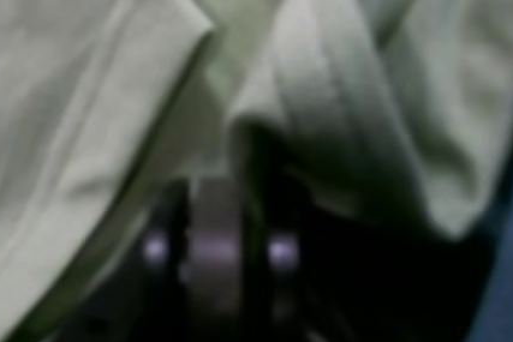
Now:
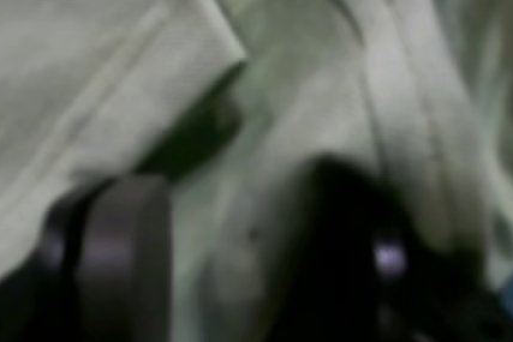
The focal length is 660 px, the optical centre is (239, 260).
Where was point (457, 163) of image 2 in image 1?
moved
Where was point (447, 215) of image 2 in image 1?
moved
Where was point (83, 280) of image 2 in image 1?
on the gripper
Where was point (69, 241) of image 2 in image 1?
on the gripper
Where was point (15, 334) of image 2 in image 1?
on the gripper
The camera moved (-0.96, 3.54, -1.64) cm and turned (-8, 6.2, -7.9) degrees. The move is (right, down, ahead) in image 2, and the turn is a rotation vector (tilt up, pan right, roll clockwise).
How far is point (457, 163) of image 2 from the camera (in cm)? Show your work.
Match in image 1: it moved, so can't triangulate
Depth: about 9.3 cm
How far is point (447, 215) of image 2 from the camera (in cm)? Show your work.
Match in image 1: it moved, so can't triangulate
Depth: about 9.4 cm
